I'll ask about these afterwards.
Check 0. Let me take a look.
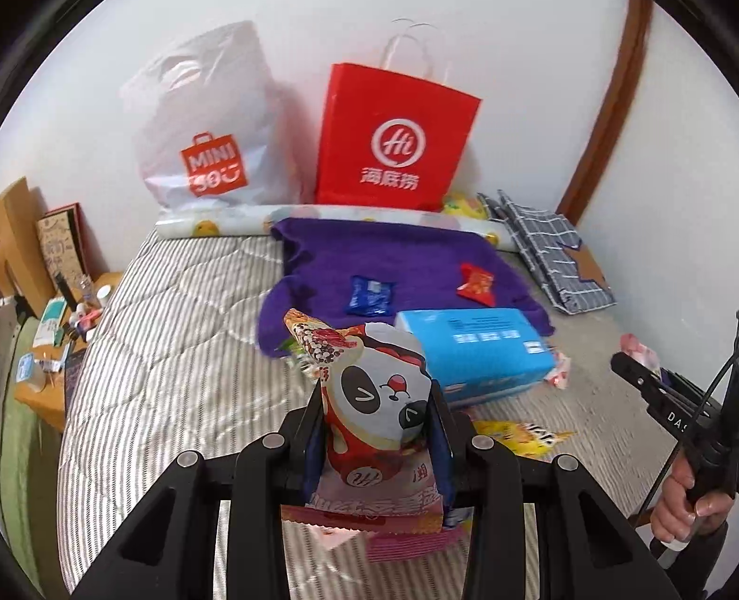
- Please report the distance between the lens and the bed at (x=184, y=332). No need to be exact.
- 26 cm
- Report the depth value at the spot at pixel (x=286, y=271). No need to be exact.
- 32 cm
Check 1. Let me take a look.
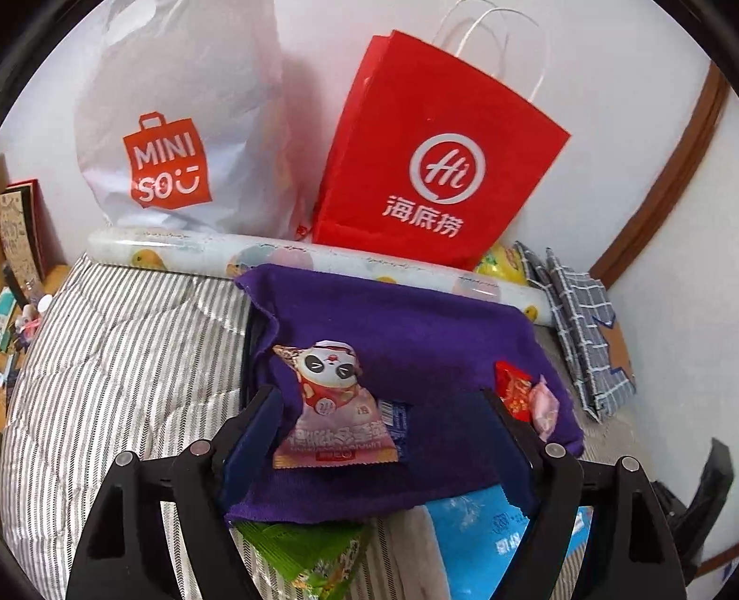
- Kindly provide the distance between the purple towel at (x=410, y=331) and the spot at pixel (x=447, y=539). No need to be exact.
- 21 cm
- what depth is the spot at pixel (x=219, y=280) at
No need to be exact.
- 27 cm
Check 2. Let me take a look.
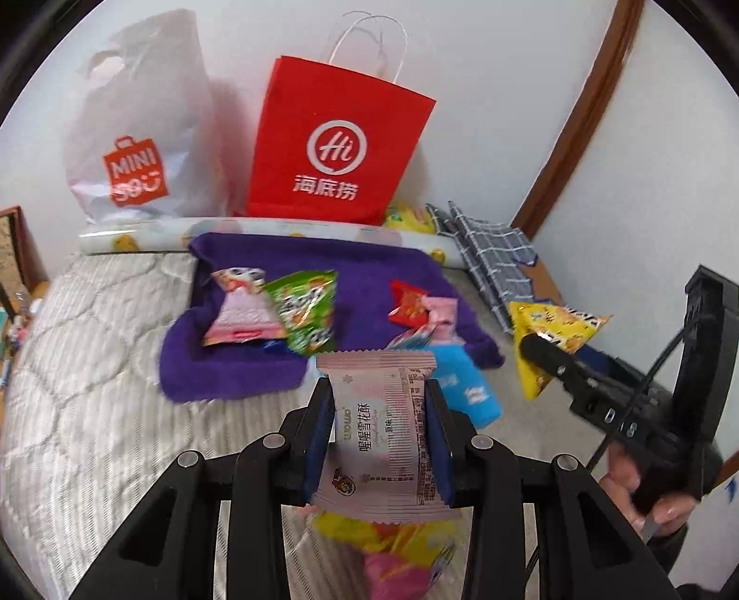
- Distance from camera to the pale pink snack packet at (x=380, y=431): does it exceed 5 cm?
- yes
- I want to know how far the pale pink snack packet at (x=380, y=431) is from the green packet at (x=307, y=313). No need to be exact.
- 16 cm
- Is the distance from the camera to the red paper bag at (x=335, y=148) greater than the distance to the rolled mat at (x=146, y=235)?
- yes
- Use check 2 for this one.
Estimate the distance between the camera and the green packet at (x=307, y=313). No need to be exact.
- 24 cm
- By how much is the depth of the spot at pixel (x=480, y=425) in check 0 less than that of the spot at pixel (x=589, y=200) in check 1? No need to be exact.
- 25 cm
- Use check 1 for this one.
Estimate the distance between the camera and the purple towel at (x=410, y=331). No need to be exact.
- 30 cm
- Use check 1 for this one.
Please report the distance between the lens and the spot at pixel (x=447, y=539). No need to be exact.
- 12 cm
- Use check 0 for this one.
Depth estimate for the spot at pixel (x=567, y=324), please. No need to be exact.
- 41 cm
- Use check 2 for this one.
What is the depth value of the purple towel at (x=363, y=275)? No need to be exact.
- 41 cm
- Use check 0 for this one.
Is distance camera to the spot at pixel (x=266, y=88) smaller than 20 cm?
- no
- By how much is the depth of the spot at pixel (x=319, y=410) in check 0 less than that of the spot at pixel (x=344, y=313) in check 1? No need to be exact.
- 19 cm
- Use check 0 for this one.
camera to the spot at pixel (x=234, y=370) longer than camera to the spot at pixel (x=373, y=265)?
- no
